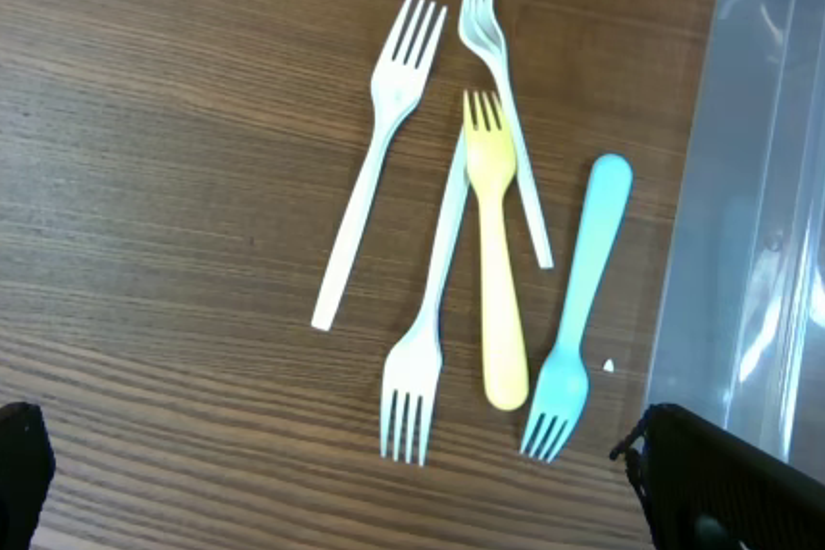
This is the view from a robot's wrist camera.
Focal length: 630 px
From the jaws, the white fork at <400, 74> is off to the right as seen in the photo.
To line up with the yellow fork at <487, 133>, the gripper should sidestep right.
